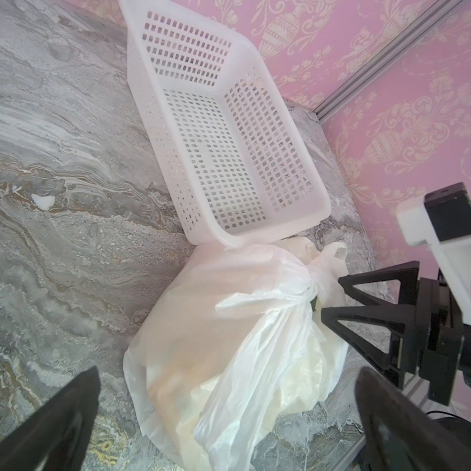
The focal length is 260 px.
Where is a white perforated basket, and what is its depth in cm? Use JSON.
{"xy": [242, 177], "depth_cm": 49.2}
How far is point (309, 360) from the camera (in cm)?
24.4
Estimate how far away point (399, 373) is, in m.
0.21
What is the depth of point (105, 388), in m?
0.26
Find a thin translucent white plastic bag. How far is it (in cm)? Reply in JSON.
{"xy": [234, 358], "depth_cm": 17.5}
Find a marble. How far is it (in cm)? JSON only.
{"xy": [22, 247], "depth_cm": 26.0}
